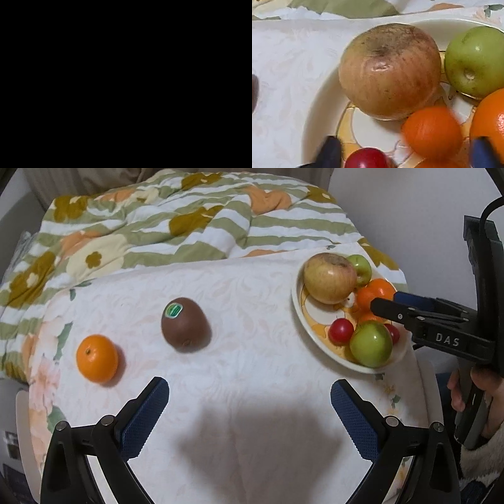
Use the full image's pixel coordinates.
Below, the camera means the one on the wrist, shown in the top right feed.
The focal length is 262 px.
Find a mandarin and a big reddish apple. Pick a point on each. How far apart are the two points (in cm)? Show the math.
Mandarin: at (433, 133), depth ~ 14.9 cm
Big reddish apple: at (390, 71), depth ~ 15.7 cm
Offset across the image ~ 4.4 cm
Depth offset = 15.7 - 14.9 = 0.8 cm
Distance = sqrt(offset across the image**2 + depth offset**2) = sqrt(4.4**2 + 0.8**2) = 4.5 cm
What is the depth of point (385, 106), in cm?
16.7
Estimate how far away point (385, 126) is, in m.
0.21
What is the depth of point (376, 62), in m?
0.16
